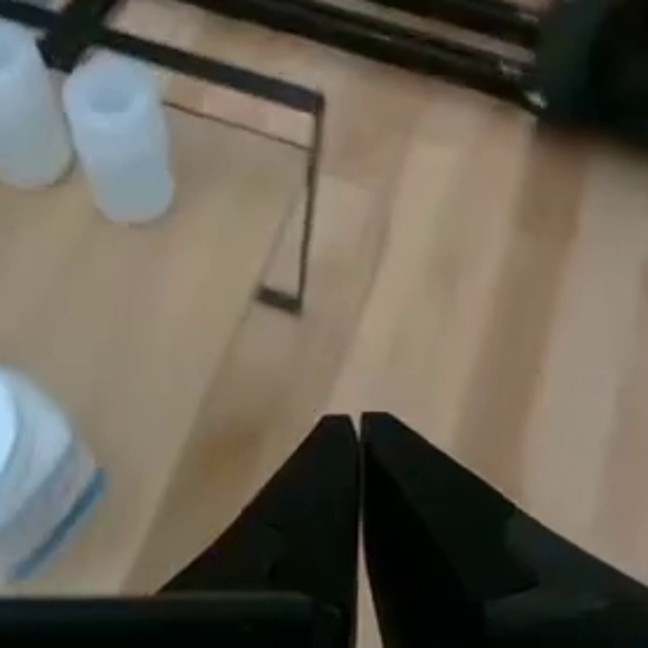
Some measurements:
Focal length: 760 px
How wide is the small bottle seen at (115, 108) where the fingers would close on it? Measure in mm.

Approx. 33 millimetres.

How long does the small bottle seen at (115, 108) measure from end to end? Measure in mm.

Approx. 64 millimetres.

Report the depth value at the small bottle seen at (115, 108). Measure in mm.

Approx. 267 millimetres.

